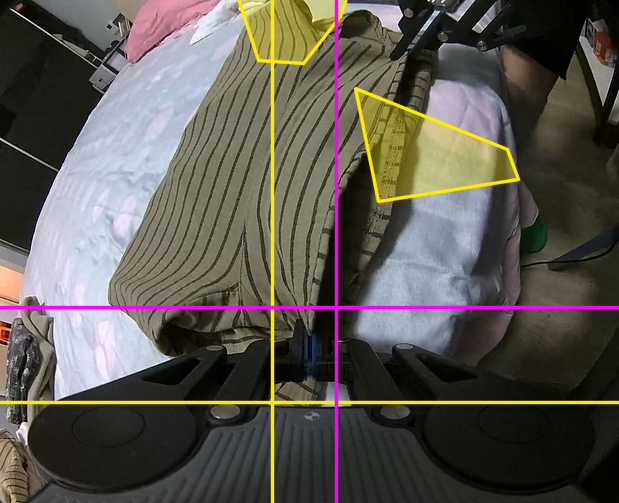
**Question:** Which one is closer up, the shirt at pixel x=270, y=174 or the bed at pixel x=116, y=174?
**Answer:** The shirt

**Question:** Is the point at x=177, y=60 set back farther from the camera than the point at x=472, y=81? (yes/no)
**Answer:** Yes

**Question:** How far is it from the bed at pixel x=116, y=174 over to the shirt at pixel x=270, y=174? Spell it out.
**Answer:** Four hundred thirty-six millimetres

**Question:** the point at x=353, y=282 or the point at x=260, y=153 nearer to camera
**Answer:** The point at x=353, y=282

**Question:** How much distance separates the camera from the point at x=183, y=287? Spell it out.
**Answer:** One hundred seventy-three millimetres

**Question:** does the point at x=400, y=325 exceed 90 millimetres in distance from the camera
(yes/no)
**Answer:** Yes

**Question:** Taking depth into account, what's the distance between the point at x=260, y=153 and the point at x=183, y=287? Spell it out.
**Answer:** One hundred four millimetres

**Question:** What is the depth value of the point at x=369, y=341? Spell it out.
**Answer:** One hundred fifty-seven millimetres

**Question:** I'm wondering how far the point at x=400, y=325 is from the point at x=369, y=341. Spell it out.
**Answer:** Twenty millimetres

